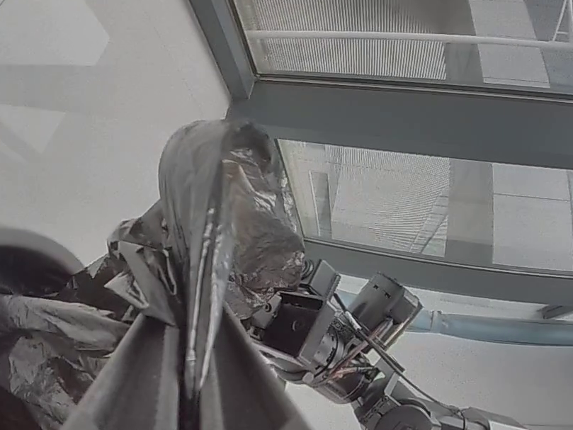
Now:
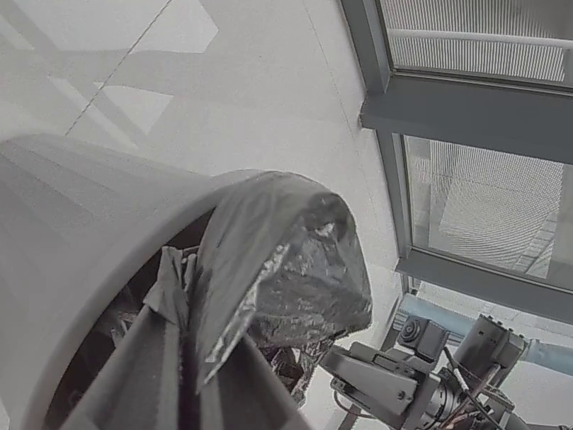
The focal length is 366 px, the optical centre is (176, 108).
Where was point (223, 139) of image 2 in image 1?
[57, 165]
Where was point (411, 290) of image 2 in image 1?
hidden
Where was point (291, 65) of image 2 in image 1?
[136, 81]
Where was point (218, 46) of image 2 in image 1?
[41, 71]
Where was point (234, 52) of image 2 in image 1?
[61, 75]
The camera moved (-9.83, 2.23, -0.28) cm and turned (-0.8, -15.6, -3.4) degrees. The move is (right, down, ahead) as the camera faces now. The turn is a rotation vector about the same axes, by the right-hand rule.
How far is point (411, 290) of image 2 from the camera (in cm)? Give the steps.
In image 1: hidden, so can't triangulate
Estimated depth ≈ 218.6 cm
